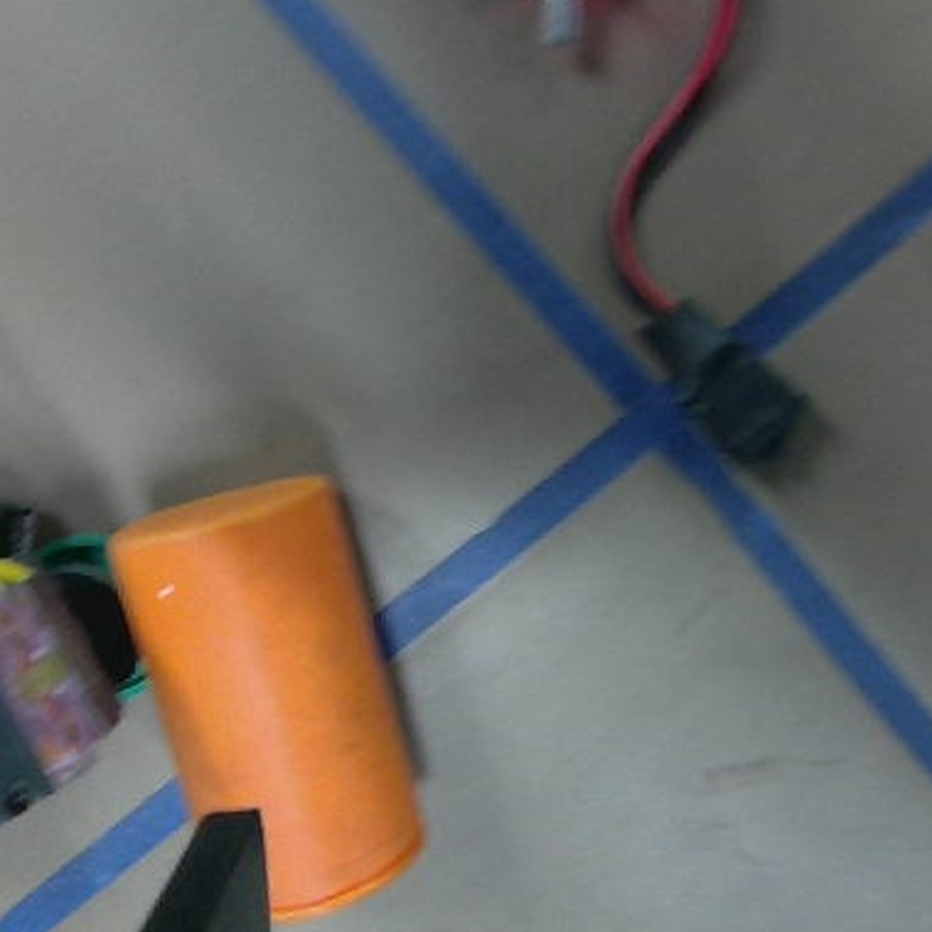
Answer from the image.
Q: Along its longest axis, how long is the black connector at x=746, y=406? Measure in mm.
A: 38
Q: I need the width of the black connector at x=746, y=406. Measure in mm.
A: 18
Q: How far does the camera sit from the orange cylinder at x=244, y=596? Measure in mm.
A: 221
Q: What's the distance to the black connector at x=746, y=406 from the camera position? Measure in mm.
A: 240
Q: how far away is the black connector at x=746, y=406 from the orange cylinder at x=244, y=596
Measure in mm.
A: 109
